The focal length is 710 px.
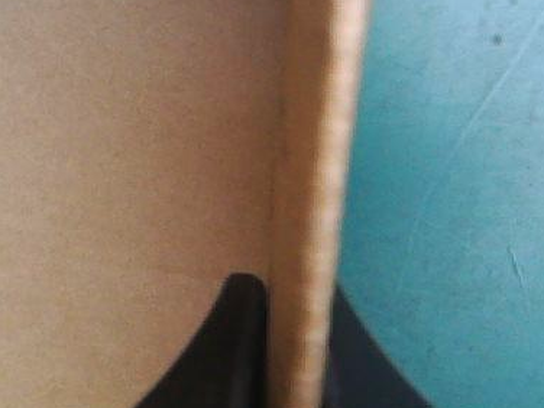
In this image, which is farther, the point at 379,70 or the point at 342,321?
the point at 379,70

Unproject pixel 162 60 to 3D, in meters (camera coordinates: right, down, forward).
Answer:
(-0.025, -0.033, 0.160)

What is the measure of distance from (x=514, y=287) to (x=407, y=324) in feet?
0.090

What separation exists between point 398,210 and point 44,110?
0.087 meters

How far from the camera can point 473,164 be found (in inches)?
6.63

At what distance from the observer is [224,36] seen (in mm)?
158

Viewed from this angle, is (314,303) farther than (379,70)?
No

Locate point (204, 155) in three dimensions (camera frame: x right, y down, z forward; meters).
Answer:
(-0.016, -0.011, 0.168)

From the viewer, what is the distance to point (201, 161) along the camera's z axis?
168 millimetres

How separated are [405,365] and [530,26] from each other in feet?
0.288

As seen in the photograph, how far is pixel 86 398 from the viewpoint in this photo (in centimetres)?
19.2

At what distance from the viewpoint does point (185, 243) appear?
6.89 inches

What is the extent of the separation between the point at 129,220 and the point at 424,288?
0.074 meters

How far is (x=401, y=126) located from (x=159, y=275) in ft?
0.226

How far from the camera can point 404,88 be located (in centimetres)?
16.4

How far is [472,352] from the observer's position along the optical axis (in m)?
0.182

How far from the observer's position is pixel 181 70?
0.161 meters

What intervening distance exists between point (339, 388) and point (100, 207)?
0.336ft

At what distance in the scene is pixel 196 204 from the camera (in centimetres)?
17.2

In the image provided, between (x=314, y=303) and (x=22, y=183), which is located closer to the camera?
(x=314, y=303)

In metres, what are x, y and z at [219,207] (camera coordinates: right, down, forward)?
(-0.013, 0.001, 0.171)
